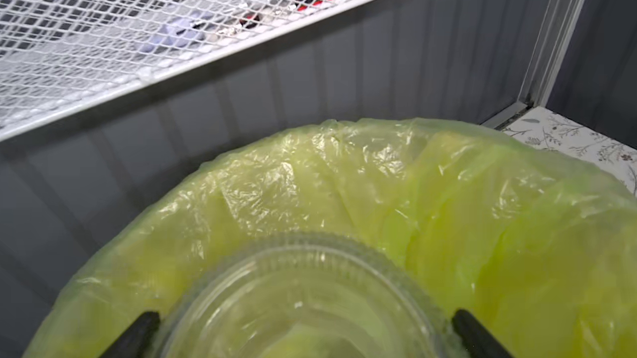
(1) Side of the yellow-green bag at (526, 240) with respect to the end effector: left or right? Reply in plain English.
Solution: With respect to the fingers, the yellow-green bag is located on the right.
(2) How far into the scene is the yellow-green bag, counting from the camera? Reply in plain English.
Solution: The camera is separated from the yellow-green bag by 16.0 centimetres.
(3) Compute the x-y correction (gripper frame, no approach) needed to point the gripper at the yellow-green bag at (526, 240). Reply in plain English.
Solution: To center the yellow-green bag at (526, 240) on the tool axis, the gripper moves 10.7 centimetres to the right and 2.4 centimetres down.
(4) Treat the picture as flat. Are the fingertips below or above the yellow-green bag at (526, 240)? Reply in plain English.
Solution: In the picture, the fingertips are below the yellow-green bag at (526, 240).
